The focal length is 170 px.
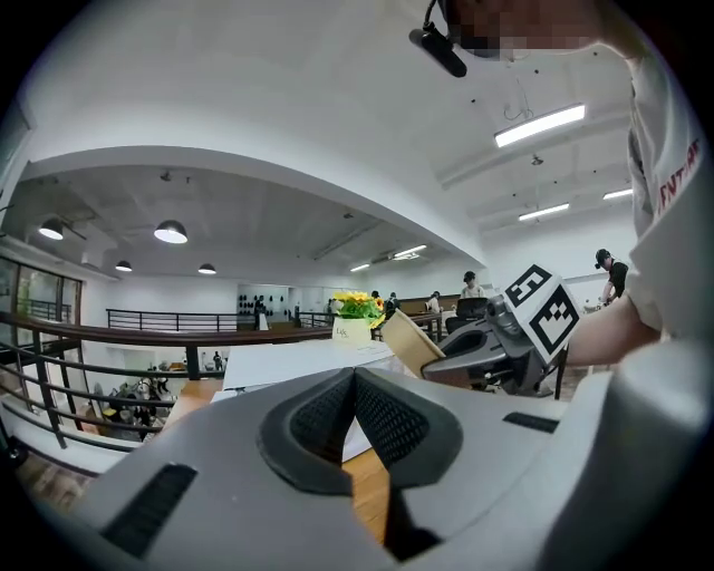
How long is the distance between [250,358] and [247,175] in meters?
1.325

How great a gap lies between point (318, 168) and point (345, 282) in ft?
14.543

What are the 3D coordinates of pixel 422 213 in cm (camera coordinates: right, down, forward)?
(90.4, -98.5, 209.9)

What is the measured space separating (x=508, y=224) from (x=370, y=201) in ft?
15.809

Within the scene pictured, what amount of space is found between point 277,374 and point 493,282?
5.444 m

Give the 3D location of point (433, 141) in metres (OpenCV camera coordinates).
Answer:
(1.139, -2.129, 1.887)

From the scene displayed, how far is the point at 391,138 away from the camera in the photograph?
74.84 inches

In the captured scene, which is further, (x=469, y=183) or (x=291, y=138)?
(x=469, y=183)

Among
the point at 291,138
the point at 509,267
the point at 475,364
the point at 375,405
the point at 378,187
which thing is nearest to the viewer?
the point at 375,405

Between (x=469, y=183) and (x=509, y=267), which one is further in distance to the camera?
(x=509, y=267)

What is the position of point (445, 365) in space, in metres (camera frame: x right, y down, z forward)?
(0.104, 0.092, 0.171)

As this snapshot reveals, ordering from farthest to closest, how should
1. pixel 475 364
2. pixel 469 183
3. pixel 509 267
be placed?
pixel 509 267 → pixel 469 183 → pixel 475 364

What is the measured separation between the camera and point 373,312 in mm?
489

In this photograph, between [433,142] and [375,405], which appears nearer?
[375,405]

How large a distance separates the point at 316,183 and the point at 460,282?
178.72 inches

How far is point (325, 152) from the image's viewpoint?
49.22 inches

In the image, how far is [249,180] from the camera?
2192 millimetres

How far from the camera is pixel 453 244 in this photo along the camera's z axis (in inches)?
103.28

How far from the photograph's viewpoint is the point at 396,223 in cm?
191.4

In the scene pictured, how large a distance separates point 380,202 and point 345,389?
1.743 m

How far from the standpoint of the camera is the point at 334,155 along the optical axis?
1305 millimetres

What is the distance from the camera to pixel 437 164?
91.72 inches

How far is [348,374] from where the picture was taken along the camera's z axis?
9.7cm
